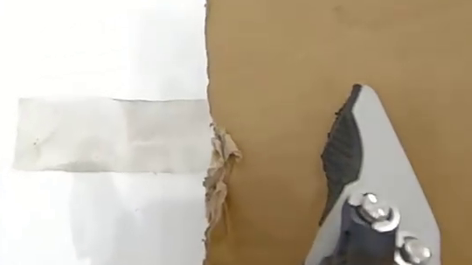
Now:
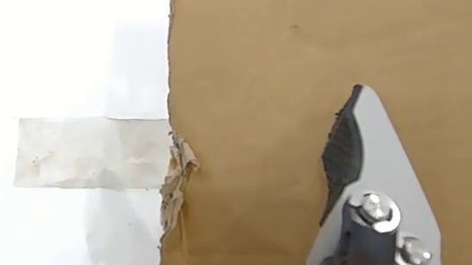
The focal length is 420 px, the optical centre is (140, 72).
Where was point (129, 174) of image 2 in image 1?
[135, 157]
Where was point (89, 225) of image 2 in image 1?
[93, 210]
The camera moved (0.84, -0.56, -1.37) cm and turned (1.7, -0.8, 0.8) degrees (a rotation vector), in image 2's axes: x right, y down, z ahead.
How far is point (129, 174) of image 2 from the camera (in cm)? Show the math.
Same point in image 1: (135, 157)
Lens distortion: small
With the camera's turn undone = (135, 157) rotated by (-1.7, 0.8, -0.8) degrees = (142, 170)
Shift in x = 142 - 129 = 13 px
Pixels from centre = 142 - 140 = 2 px
Depth = (focal length * move right - pixels from centre * move ahead) / shift = (420 * 0.84 - 2 * (-1.37)) / 13 = (352.8 - (-2.74)) / 13 = 355.54 / 13 = 27.3 cm
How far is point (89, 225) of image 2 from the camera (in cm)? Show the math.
Same point in image 1: (93, 210)
Lens distortion: small
With the camera's turn undone = (93, 210) rotated by (-1.7, 0.8, -0.8) degrees = (101, 224)
Shift in x = 101 - 89 = 12 px
Pixels from centre = 101 - 140 = -39 px
Depth = (focal length * move right - pixels from centre * move ahead) / shift = (420 * 0.84 - (-39) * (-1.37)) / 12 = (352.8 - 53.43) / 12 = 299.37 / 12 = 24.9 cm
